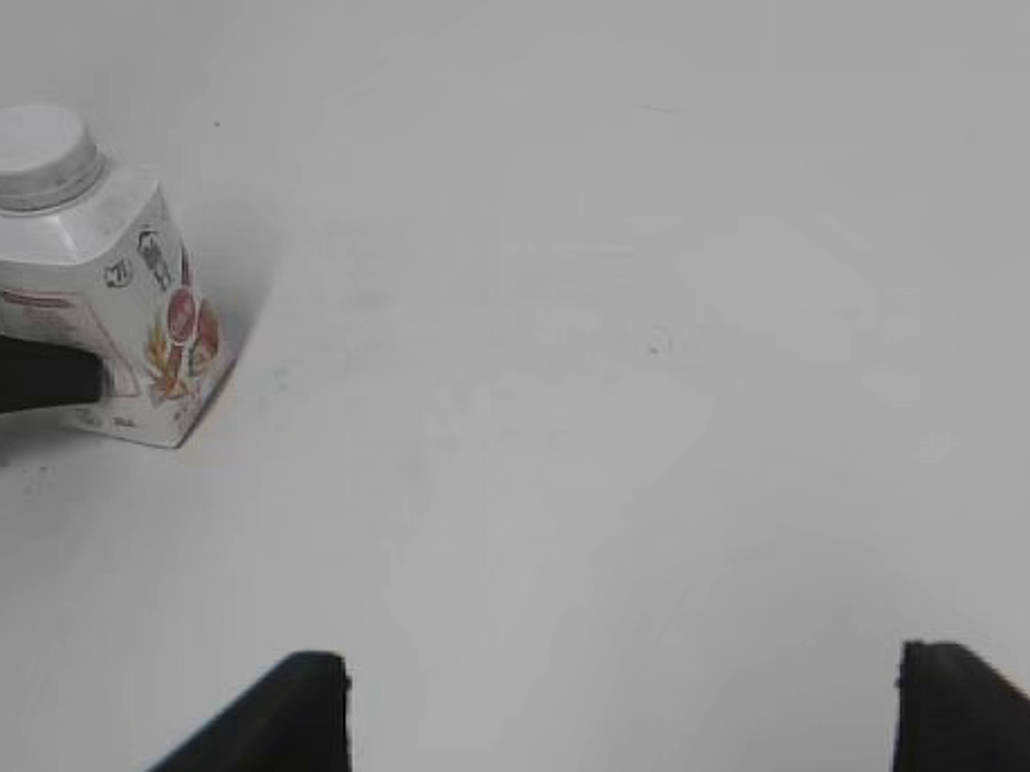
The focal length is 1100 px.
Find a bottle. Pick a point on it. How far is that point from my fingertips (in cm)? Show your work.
Where the fingertips would meet: at (627, 728), depth ≈ 12.1 cm
Bottle: at (113, 304), depth ≈ 39.0 cm
Forward = object depth - fingertip depth = 39.0 - 12.1 = 26.9 cm
Right of the fingertips ≈ -18.3 cm
Down from the fingertips ≈ -9.4 cm
Distance = sqrt(forward^2 + right^2 + down^2) = sqrt(26.9^2 + (-18.3)^2 + (-9.4)^2) = 33.9 cm
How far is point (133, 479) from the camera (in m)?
0.435
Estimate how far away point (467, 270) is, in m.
0.511
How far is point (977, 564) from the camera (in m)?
0.421
